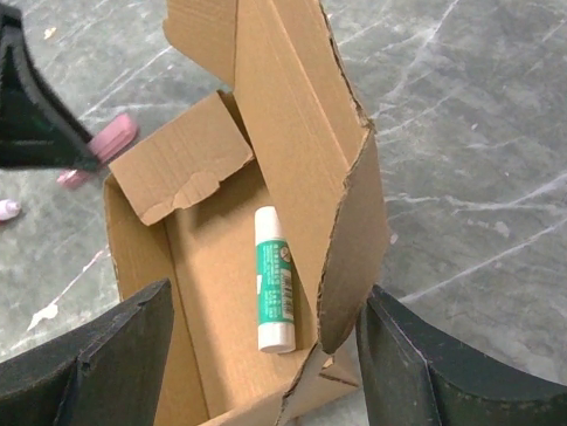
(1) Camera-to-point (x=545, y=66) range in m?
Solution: 0.272 m
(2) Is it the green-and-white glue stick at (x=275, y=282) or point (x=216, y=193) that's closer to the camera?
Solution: The green-and-white glue stick at (x=275, y=282)
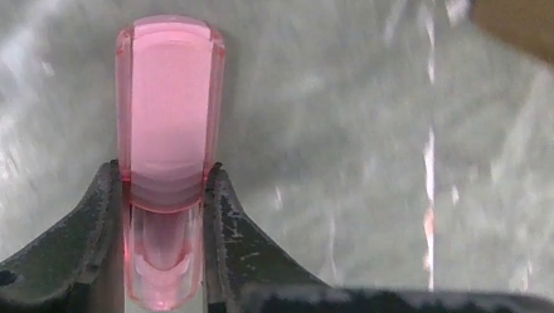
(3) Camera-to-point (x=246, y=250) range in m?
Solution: 0.091 m
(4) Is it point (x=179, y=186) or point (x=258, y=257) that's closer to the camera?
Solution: Point (x=258, y=257)
